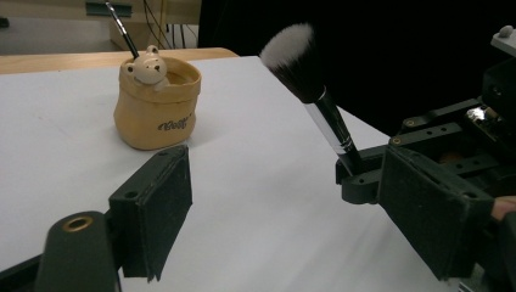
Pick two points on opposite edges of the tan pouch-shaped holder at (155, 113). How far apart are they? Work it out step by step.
True size ≈ 7.4 cm
Edges: (118, 98), (194, 109)
Size in the image = √((194 − 118)² + (109 − 98)²) = 77 px
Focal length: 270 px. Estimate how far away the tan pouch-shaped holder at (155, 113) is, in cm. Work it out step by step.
Depth = focal length × true size ÷ size in the image = 270 × 7.4 ÷ 77 = 25.9 cm
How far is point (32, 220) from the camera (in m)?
0.19
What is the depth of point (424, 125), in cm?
19.5
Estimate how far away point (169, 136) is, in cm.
27.9
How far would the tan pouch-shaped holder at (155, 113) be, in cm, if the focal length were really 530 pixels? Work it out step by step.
Depth = focal length × true size ÷ size in the image = 530 × 7.4 ÷ 77 = 50.9 cm
